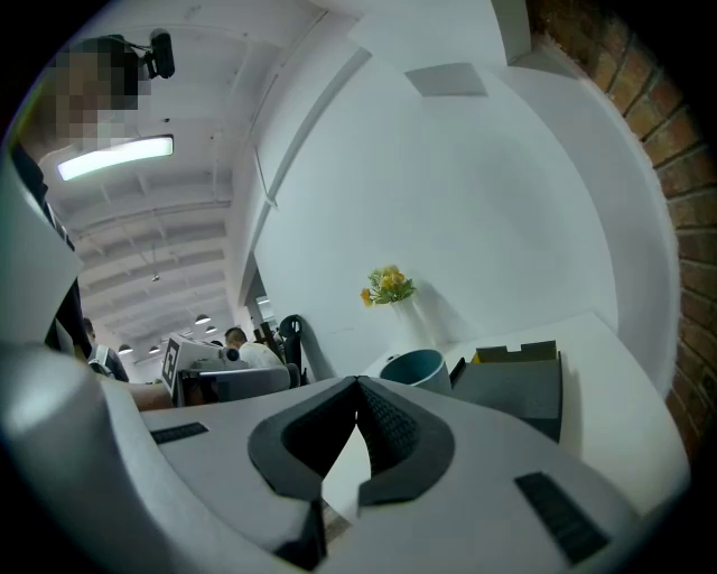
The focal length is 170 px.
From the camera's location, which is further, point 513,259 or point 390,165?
point 390,165

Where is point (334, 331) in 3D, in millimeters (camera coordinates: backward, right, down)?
(-1085, -162, 279)

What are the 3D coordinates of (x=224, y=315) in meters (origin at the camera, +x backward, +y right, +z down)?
(-5.032, -4.753, 0.946)

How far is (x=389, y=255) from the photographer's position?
66.5 centimetres

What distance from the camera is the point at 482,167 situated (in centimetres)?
36.4

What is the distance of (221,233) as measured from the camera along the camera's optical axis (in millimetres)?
2970

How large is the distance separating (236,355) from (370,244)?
63.4 cm

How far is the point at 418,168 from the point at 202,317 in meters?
6.954

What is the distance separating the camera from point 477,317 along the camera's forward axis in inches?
19.27

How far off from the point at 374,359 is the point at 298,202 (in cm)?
107.6

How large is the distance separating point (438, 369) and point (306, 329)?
53.61 inches

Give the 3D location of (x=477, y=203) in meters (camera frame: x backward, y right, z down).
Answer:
(-0.407, 0.349, -0.251)

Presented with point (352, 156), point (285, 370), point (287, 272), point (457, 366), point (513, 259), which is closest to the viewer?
point (285, 370)

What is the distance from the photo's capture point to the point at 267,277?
5.793 ft

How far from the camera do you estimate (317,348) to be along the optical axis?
1329 millimetres

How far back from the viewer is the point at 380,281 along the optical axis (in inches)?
20.83

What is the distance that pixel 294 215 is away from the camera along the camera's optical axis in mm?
1080

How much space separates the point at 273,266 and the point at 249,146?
4.636 ft

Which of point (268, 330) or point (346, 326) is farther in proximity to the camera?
point (268, 330)

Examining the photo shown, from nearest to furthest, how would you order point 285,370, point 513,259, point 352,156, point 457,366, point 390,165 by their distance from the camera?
point 285,370, point 457,366, point 513,259, point 390,165, point 352,156

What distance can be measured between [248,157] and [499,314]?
2480 mm

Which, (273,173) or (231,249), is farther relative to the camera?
(231,249)

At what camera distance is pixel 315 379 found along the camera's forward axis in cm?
156.1
